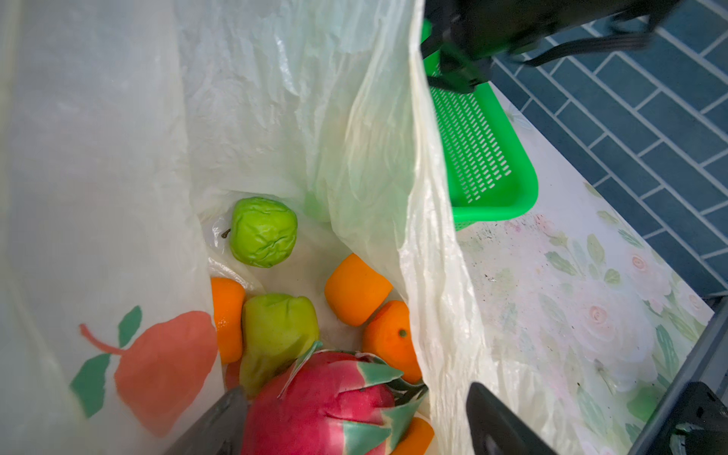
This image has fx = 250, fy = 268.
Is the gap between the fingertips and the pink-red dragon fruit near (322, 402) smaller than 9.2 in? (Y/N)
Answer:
Y
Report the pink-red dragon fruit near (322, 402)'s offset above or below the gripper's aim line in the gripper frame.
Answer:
3.1 in down
